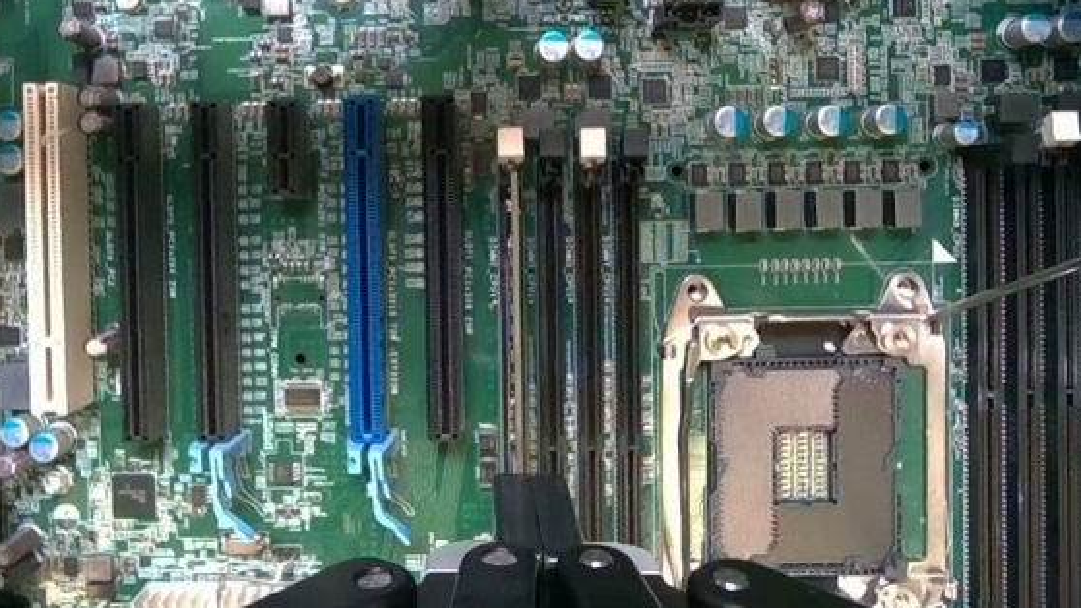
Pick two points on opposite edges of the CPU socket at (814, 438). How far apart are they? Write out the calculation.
Physical size ~ 7.8 cm
Opposite edges: (659, 438), (948, 438)
Size in pixels = 948 - 659 = 289 px
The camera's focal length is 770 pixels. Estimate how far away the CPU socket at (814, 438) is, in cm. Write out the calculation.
Depth = focal length * physical size / size in pixels = 770 * 7.8 / 289 = 20.8 cm
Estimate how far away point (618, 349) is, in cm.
20.5
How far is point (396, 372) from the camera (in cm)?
20.7
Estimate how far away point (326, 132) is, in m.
0.207
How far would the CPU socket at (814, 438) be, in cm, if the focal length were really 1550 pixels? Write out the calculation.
Depth = focal length * physical size / size in pixels = 1550 * 7.8 / 289 = 41.8 cm
